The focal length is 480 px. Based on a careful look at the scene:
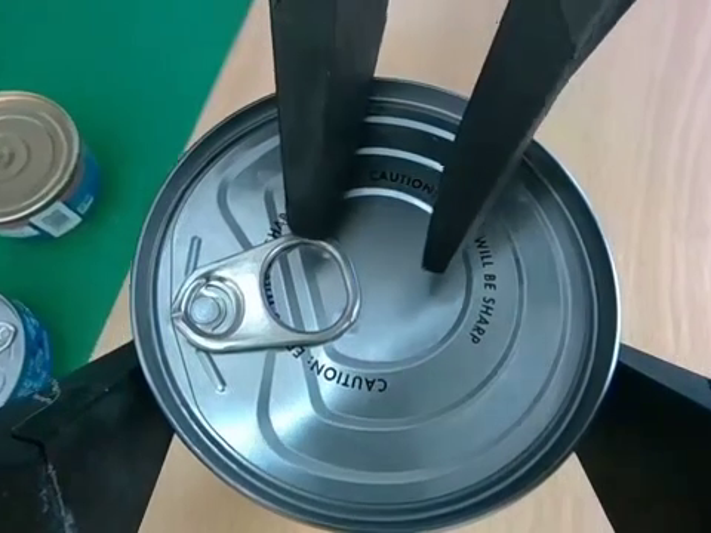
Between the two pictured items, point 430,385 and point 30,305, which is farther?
point 30,305

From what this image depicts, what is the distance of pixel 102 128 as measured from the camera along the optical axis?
1.053 feet

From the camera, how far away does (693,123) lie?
0.585ft

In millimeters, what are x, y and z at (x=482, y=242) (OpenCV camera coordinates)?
(24, -5, 92)

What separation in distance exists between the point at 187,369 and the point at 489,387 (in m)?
0.053

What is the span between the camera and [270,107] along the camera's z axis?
9.5 centimetres

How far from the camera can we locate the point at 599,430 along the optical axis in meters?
0.087

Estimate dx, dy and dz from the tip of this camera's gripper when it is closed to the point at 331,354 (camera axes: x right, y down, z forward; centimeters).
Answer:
(-0.9, -0.3, -2.3)

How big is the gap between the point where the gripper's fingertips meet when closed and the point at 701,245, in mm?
125

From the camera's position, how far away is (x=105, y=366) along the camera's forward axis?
7.8 cm

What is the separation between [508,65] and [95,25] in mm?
377

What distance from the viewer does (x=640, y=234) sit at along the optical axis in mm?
163

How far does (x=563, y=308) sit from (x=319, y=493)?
0.173ft

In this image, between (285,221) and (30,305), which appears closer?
(285,221)

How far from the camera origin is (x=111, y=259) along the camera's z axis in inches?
11.57

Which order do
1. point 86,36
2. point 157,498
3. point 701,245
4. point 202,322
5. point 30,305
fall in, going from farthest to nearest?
point 86,36 → point 30,305 → point 701,245 → point 157,498 → point 202,322

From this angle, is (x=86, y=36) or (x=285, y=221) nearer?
(x=285, y=221)

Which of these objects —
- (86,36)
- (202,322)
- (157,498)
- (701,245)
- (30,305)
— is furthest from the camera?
(86,36)

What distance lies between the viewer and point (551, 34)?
0.071 meters

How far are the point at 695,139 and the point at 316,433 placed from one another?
6.86 inches

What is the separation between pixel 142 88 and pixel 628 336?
0.331 meters

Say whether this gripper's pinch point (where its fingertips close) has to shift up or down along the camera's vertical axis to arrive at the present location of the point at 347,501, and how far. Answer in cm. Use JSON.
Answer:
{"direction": "down", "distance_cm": 2.0}

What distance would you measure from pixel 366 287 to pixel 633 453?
0.052 m

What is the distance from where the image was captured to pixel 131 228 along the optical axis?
0.987ft

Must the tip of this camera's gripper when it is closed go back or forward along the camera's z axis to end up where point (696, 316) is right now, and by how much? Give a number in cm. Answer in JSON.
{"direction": "forward", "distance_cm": 4.6}

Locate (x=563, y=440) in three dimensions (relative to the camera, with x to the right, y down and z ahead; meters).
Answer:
(0.034, 0.029, 0.080)

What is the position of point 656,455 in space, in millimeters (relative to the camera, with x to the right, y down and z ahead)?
(46, 29, 76)
